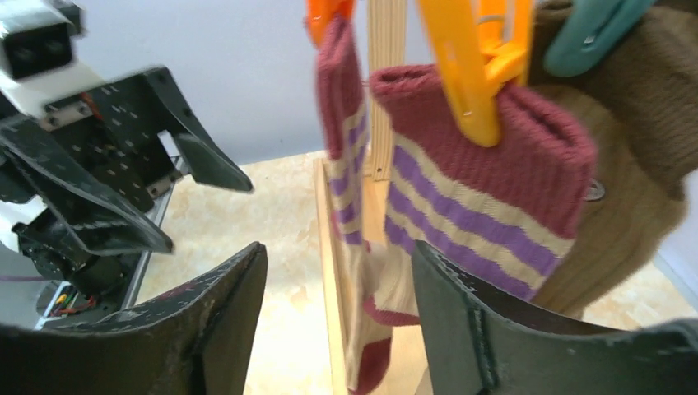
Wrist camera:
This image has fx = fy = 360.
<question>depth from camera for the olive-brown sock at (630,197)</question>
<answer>109 millimeters from the camera.</answer>
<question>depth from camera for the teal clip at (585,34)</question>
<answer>94 millimeters from the camera.</answer>
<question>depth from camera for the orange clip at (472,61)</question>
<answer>90 millimeters from the camera.</answer>
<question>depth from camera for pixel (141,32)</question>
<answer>587 millimeters from the camera.</answer>
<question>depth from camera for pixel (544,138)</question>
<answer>92 millimeters from the camera.</answer>
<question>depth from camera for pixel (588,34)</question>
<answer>94 millimeters from the camera.</answer>
